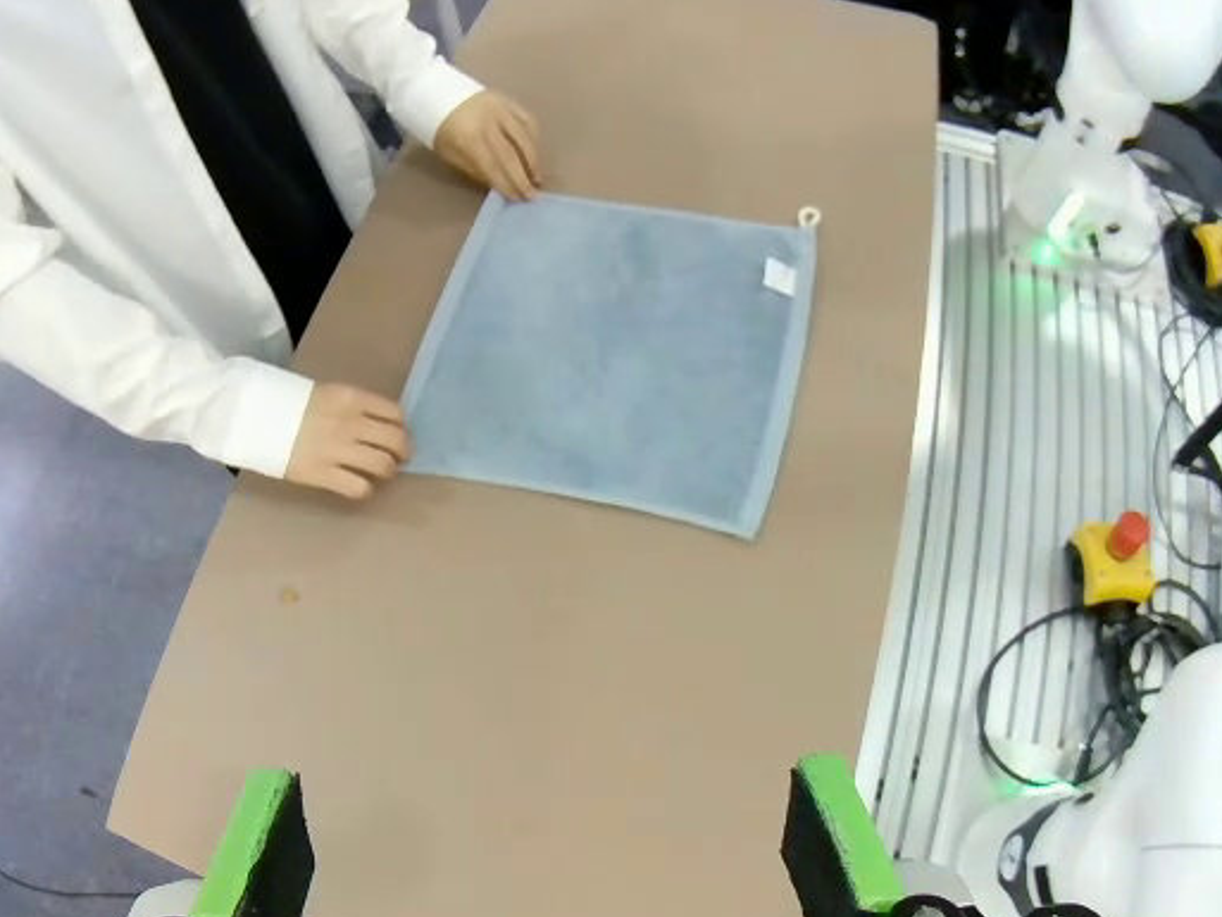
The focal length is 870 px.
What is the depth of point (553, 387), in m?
0.779
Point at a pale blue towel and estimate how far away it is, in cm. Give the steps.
Location: (611, 358)
Edge pixels: (437, 314), (796, 387)
Span in pixels = √((796 - 437)² + (387 - 314)²) = 366 px
Physical span ≈ 35.2 cm
Distance = focal length · physical span / span in pixels = 870 · 35.2 / 366 = 83.7 cm
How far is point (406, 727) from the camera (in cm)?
68.6
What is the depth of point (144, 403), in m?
0.649
